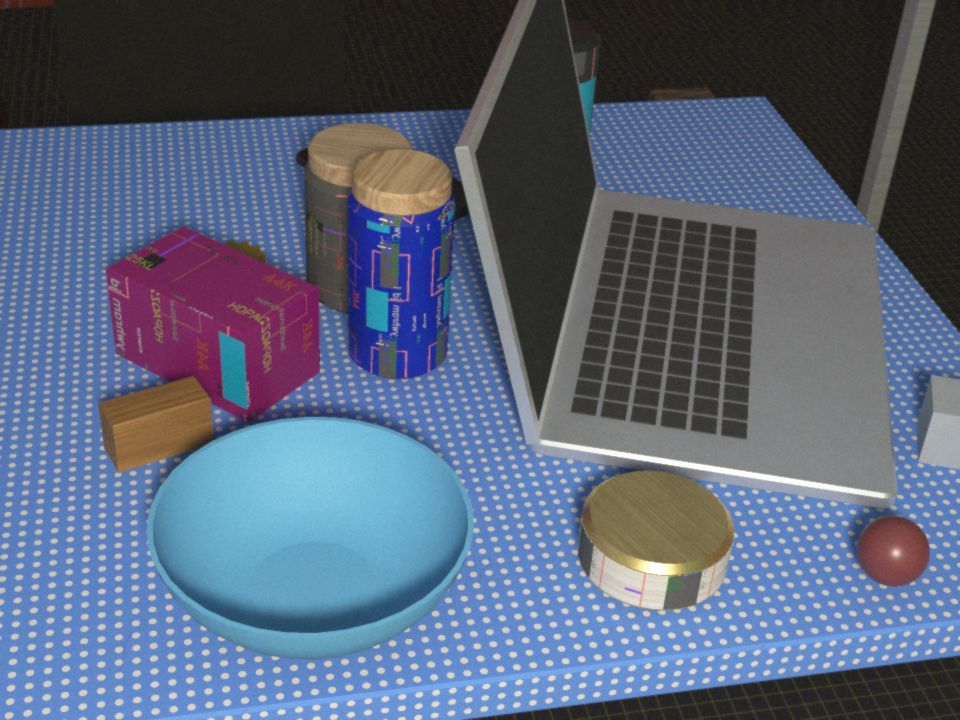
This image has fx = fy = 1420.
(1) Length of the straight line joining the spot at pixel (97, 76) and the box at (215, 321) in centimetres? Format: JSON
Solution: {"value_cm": 110.7}
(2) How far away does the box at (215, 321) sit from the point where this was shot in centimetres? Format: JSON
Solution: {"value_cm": 86.2}
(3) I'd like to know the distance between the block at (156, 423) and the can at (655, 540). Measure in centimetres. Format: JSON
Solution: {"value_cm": 30.1}
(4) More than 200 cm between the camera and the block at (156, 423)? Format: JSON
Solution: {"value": false}
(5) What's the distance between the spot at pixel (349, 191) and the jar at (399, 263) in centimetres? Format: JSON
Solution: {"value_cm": 8.6}
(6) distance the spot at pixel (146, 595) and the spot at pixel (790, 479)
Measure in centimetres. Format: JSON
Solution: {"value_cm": 38.3}
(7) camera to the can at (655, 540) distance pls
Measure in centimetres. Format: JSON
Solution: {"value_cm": 77.4}
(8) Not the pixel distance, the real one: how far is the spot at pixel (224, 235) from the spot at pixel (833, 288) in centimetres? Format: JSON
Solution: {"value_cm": 45.4}
